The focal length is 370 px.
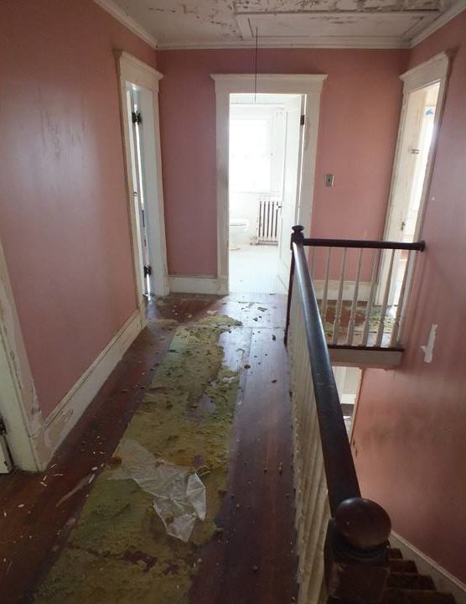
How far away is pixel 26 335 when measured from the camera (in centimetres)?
181

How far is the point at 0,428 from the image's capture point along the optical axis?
6.06 feet

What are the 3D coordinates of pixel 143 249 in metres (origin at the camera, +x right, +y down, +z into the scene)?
(-1.00, -0.58, 4.12)

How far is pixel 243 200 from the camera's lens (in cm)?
688

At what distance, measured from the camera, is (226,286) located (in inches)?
172

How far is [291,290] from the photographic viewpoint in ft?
9.70

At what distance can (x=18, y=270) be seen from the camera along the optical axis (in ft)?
5.69

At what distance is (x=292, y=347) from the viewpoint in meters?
2.48

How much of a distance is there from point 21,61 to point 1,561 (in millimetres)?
2187

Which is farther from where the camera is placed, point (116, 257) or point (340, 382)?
point (340, 382)

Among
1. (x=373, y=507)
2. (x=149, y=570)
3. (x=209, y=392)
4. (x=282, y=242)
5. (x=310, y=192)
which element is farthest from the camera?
(x=282, y=242)

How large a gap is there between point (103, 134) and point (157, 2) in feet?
3.31

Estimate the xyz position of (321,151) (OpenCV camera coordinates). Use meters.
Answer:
(0.90, -1.53, 3.75)

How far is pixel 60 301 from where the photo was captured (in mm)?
2105

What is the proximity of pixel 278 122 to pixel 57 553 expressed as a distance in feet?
20.9

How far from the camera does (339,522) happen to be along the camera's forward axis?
57 centimetres

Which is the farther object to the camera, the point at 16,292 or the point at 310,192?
the point at 310,192

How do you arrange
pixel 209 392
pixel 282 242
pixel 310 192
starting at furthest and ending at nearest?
pixel 282 242 > pixel 310 192 > pixel 209 392

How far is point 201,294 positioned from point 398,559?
9.80 ft

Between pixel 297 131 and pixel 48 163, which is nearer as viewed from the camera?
pixel 48 163

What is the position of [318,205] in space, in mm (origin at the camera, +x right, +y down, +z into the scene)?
(912, -1018, 3926)

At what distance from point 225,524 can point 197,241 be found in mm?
3050

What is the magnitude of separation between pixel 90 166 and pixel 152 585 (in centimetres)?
230
